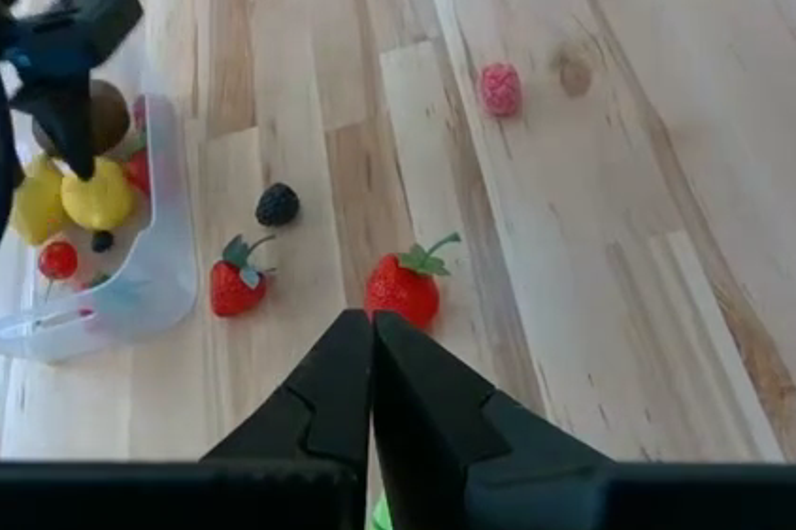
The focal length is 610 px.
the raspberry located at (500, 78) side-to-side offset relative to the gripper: Right by 9 cm.
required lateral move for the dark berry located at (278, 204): Left.
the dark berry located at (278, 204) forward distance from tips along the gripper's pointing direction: 24 cm.
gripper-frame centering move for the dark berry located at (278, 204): Left by 4 cm, down by 5 cm.
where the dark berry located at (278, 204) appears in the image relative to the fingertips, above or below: Above.
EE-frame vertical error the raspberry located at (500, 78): Up by 2 cm.
